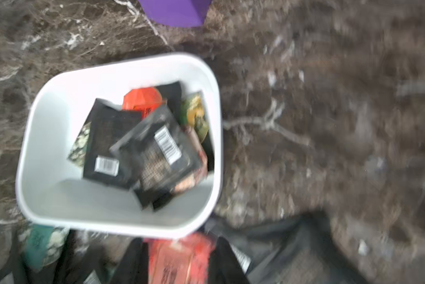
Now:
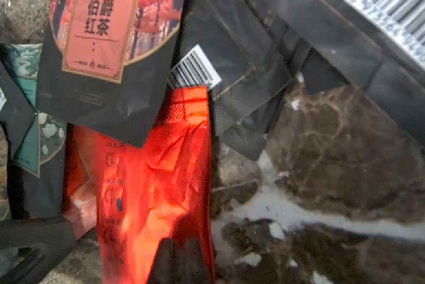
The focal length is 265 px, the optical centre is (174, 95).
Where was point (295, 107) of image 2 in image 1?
out of view
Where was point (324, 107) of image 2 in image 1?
out of view
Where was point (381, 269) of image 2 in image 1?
out of view
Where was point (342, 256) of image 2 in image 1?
out of view
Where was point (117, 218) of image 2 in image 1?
out of view
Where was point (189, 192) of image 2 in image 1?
out of view
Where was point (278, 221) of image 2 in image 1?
out of view
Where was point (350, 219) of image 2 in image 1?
out of view
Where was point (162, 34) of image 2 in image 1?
out of view
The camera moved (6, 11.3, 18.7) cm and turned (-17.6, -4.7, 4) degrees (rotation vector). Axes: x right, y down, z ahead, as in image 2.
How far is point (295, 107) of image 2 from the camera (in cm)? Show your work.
Match in image 1: out of view, so can't triangulate
Estimated depth ≈ 9.2 cm
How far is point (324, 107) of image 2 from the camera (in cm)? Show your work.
Match in image 1: out of view, so can't triangulate
Estimated depth ≈ 8.8 cm
